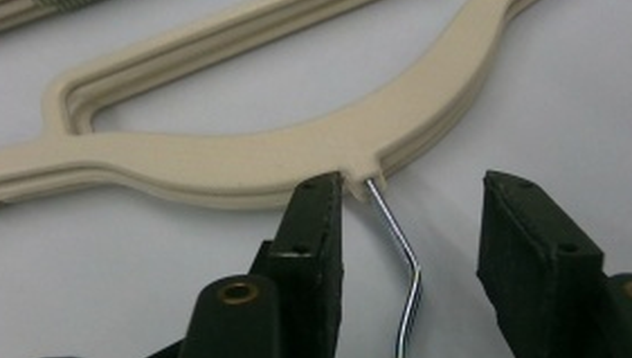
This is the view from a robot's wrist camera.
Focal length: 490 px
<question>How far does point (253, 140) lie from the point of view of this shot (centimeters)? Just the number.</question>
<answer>13.1</answer>
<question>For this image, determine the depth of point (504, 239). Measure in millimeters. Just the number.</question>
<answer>83</answer>
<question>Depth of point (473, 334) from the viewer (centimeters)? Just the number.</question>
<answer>11.5</answer>
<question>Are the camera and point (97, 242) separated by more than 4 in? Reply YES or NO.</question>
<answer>YES</answer>
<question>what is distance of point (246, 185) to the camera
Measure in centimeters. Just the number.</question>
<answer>12.2</answer>
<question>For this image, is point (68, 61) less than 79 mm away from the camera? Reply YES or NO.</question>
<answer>NO</answer>
